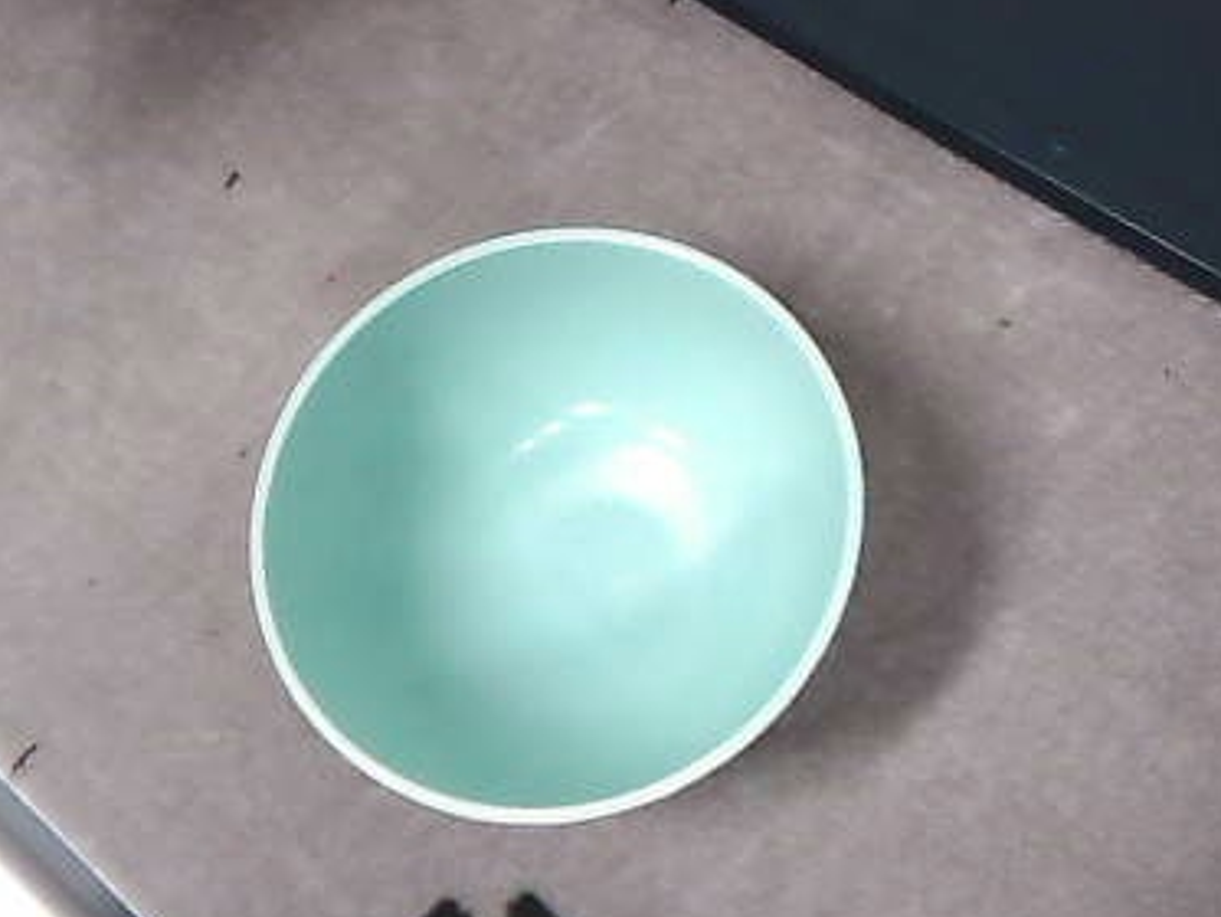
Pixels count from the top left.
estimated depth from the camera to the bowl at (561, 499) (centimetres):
34.1
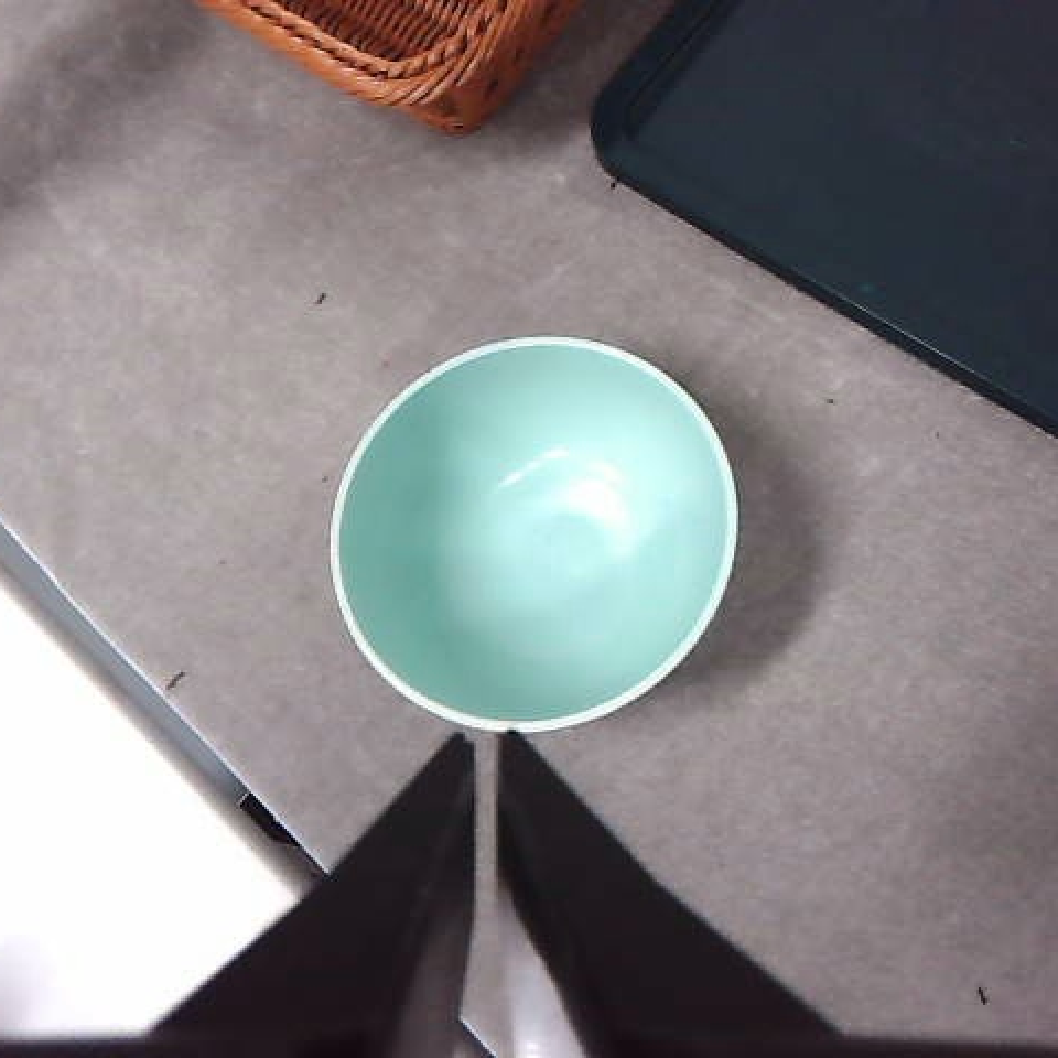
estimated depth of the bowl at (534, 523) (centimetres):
34.4
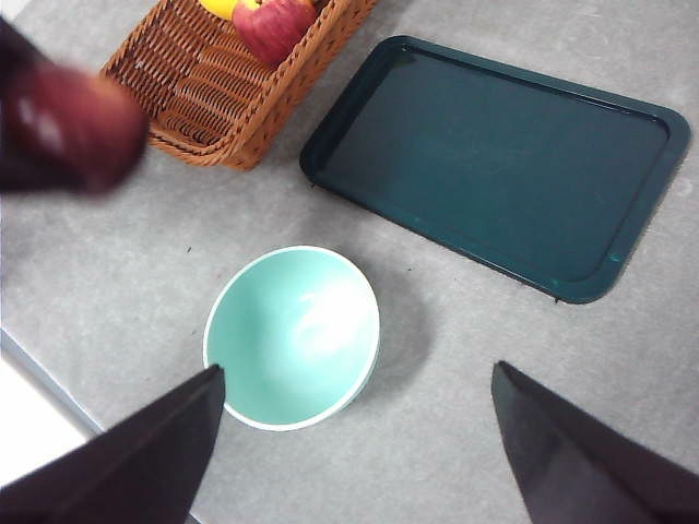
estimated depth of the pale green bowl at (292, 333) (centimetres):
37.4
